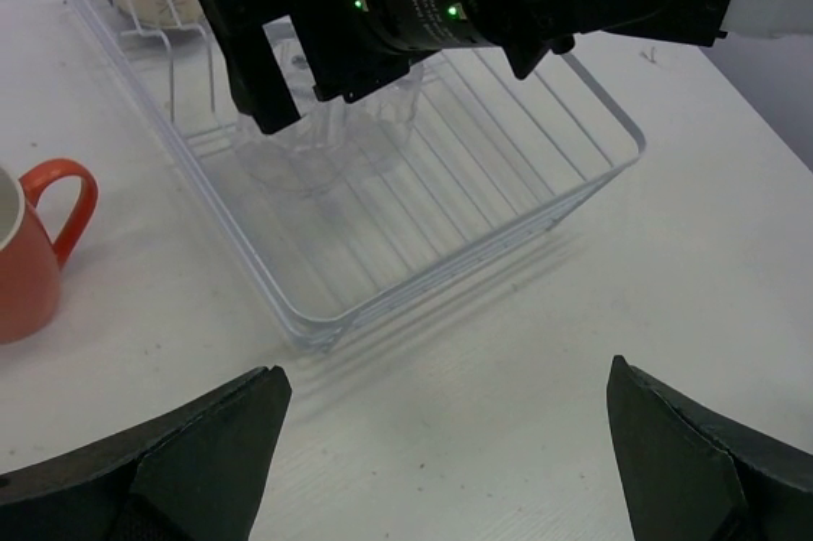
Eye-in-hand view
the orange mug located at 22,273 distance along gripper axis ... 133 millimeters
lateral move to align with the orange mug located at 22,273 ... 228 millimeters to the left
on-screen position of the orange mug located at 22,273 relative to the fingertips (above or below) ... above
